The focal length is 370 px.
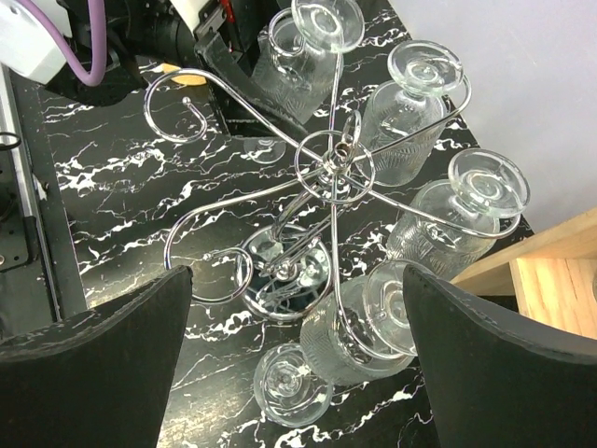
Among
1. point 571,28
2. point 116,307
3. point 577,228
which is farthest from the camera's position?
point 571,28

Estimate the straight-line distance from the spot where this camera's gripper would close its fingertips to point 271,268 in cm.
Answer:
37.7

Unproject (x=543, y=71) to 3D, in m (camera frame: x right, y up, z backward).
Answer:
(0.349, 0.226, -0.522)

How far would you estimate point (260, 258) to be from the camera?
53.9cm

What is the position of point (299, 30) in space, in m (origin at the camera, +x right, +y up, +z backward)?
(-0.002, 0.146, -0.268)

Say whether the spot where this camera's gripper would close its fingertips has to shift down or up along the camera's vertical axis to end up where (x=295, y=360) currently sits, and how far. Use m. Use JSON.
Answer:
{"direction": "down", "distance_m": 0.117}

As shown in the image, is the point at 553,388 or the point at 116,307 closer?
the point at 553,388

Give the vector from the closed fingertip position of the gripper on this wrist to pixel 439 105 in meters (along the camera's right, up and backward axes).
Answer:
(0.105, 0.111, -0.124)

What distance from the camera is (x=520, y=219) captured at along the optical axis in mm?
638

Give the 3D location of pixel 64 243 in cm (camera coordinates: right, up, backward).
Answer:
(-34.3, -2.2, -52.3)

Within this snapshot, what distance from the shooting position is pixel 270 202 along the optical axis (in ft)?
1.918

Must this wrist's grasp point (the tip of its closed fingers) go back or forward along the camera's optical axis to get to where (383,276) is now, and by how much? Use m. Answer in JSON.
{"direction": "forward", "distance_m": 0.066}

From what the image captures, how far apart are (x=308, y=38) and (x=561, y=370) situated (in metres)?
0.269

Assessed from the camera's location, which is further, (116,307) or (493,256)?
(493,256)

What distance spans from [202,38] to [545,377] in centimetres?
28.8

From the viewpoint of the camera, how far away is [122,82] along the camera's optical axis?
346 mm

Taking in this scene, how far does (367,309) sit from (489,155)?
0.143 metres

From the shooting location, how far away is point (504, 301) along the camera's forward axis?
1.894 ft

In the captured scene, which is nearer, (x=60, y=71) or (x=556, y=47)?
(x=60, y=71)

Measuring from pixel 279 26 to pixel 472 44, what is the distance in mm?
481

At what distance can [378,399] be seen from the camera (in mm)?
504

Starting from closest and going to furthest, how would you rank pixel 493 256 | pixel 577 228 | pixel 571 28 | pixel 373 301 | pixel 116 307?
pixel 116 307 < pixel 373 301 < pixel 577 228 < pixel 493 256 < pixel 571 28

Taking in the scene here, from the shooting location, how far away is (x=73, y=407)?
0.072 meters

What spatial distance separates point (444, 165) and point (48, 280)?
655mm

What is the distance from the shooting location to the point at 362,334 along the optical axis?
0.207m

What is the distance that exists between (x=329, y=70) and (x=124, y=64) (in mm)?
194

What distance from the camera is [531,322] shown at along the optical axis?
0.289 ft
